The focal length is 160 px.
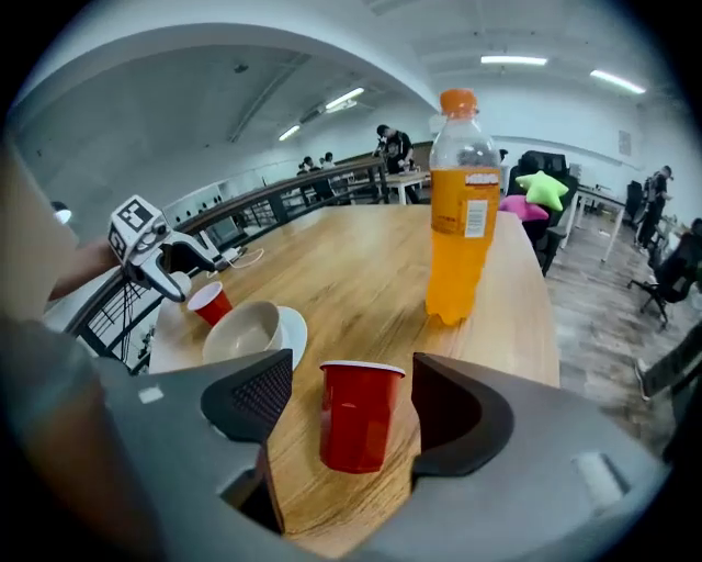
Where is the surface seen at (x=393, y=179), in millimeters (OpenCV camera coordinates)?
(524, -1159, 1815)

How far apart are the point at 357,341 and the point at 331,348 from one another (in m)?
0.034

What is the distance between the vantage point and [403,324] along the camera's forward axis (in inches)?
8.22

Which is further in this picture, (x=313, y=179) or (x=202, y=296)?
(x=313, y=179)

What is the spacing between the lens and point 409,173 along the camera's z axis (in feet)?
6.673

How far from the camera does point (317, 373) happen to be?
0.176 metres

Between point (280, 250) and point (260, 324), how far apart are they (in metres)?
0.361

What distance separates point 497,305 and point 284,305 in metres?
0.347

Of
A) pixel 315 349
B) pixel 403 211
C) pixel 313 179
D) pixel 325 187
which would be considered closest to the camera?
pixel 315 349

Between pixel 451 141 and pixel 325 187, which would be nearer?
pixel 451 141

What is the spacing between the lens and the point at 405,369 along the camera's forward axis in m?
0.160

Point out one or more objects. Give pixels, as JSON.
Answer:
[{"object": "red cup", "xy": [360, 422]}]

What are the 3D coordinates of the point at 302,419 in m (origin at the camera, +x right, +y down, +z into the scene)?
(-0.049, 0.147, 0.134)

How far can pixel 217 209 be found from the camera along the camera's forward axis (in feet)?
2.168

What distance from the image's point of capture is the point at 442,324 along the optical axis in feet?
0.633

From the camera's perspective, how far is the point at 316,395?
6.08 inches

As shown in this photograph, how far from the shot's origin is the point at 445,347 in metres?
0.167

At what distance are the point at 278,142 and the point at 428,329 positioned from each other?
749.2cm
